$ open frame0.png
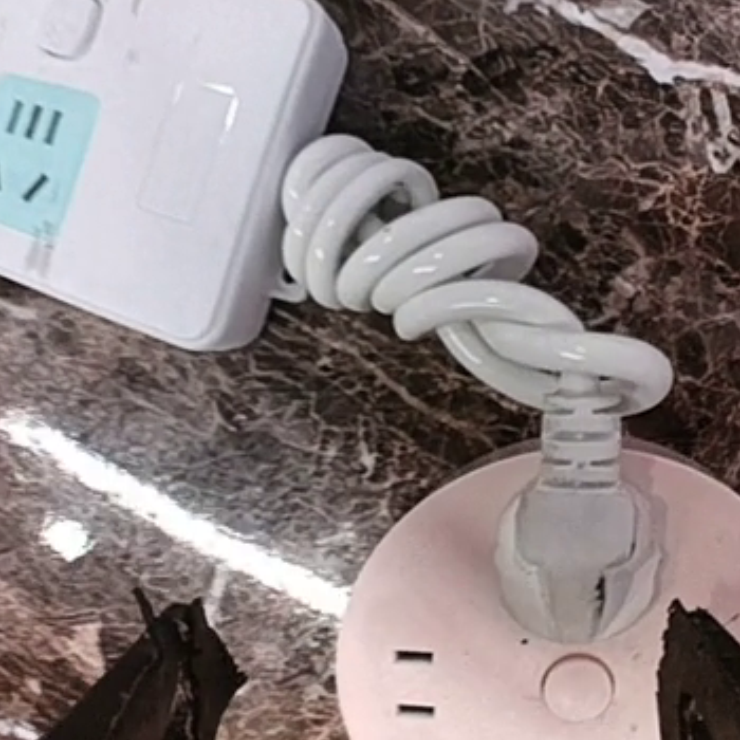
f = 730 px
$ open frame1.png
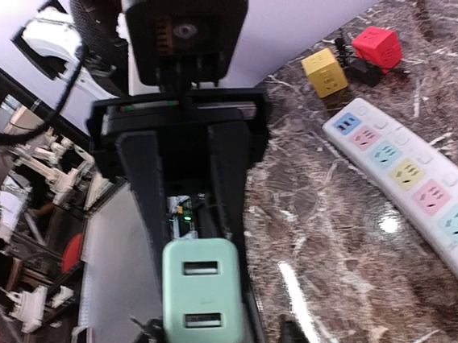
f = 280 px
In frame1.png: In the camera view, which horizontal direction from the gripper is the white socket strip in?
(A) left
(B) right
(B) right
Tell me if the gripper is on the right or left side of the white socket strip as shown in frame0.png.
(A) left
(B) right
(B) right
